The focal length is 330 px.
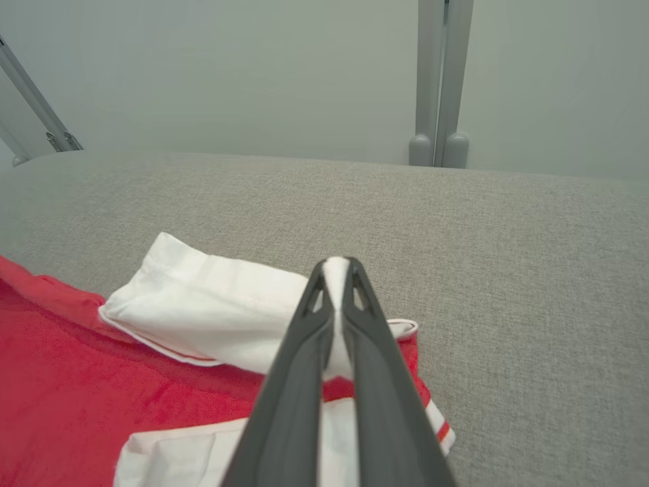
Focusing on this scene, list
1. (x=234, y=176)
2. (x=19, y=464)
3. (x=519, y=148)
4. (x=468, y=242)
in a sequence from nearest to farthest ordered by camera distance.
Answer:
(x=19, y=464) < (x=468, y=242) < (x=234, y=176) < (x=519, y=148)

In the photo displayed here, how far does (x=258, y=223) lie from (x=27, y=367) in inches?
7.31

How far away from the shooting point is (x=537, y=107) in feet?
1.567

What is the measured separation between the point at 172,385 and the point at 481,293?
0.191 meters

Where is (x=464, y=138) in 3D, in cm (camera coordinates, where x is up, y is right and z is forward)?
(17.5, 23.3, 55.1)

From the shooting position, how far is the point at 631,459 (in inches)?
5.42

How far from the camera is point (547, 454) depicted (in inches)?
5.66

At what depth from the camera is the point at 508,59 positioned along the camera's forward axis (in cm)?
45.1

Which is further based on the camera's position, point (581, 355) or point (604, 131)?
point (604, 131)

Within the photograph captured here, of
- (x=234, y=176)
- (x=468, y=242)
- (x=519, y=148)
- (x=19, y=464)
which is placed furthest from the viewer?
(x=519, y=148)

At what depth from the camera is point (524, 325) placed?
0.611 feet

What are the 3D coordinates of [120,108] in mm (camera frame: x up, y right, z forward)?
(312, -472, 754)

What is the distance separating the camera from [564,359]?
171 millimetres

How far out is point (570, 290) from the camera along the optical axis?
19.9 cm

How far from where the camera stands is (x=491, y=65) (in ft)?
1.527

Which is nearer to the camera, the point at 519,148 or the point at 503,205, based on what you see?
the point at 503,205

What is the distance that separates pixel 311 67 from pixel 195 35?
0.718ft

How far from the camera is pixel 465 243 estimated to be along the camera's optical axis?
23.7 centimetres

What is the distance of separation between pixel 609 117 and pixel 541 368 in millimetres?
462

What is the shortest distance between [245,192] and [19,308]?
20.2cm

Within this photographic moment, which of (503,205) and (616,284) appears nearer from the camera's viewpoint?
(616,284)

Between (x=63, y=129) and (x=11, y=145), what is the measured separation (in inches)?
4.86

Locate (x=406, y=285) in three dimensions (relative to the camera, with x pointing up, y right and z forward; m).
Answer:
(-0.028, 0.054, 0.217)
